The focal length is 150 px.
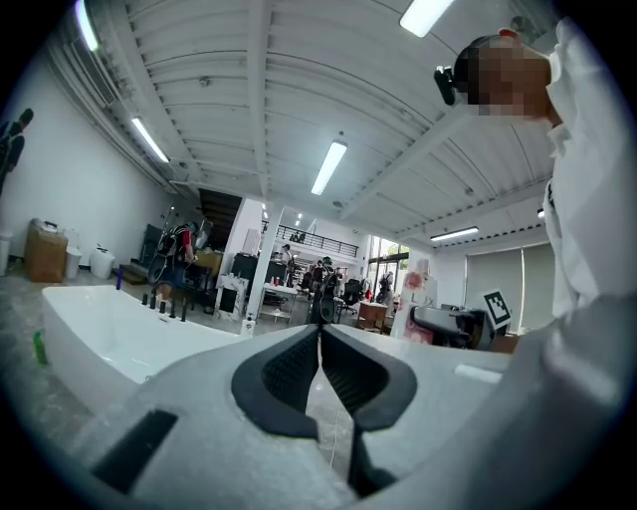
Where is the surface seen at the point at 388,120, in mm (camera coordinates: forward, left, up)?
(1276, -779, 1480)

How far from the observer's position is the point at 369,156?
1.91 meters

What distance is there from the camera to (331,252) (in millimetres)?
6133

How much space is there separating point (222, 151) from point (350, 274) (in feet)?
19.39

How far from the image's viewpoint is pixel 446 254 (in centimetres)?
431.7

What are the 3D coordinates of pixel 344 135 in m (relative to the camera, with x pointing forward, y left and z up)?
(1.652, -0.332, 1.500)

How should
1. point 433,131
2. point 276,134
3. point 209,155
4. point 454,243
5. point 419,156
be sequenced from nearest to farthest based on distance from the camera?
point 433,131, point 419,156, point 276,134, point 209,155, point 454,243

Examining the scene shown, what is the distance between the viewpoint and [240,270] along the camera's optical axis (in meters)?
3.31

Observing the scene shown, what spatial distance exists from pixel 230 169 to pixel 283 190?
4.174 feet

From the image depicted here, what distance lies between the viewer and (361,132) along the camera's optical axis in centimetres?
154.9

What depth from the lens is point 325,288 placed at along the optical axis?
9.370 feet

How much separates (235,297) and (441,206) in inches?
173.30

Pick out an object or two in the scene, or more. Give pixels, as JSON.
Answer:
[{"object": "white bathtub", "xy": [91, 338]}]

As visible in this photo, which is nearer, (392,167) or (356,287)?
(392,167)

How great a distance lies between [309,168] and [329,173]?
63.6 cm

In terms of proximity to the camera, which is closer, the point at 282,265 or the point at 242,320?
the point at 242,320

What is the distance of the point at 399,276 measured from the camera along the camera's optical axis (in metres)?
6.31

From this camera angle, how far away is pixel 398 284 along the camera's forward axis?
625.7cm
